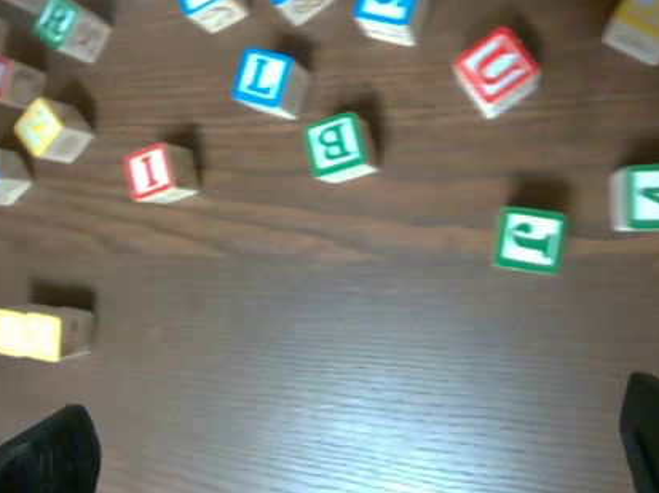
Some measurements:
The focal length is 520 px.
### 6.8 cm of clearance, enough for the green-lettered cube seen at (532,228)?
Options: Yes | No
Yes

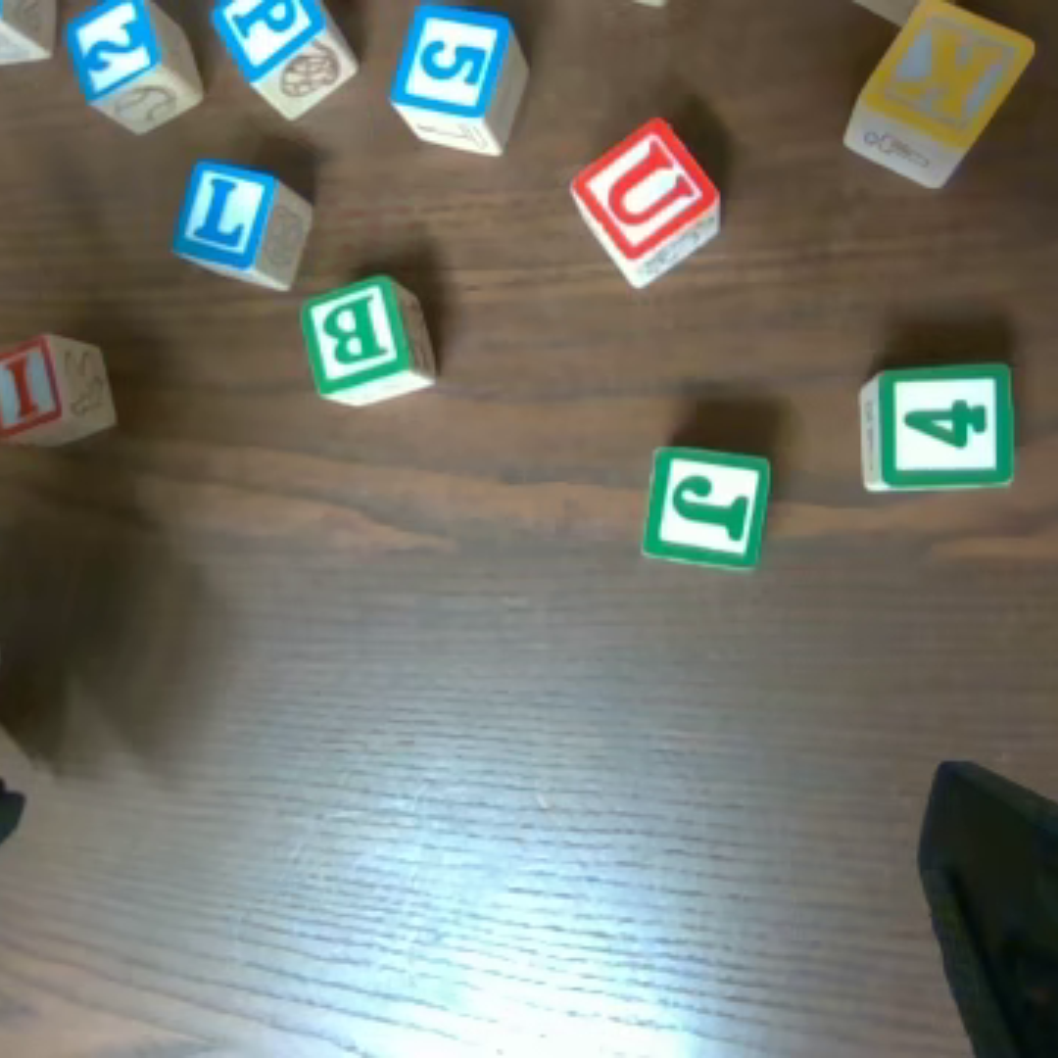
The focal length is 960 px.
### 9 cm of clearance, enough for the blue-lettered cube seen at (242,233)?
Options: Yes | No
Yes

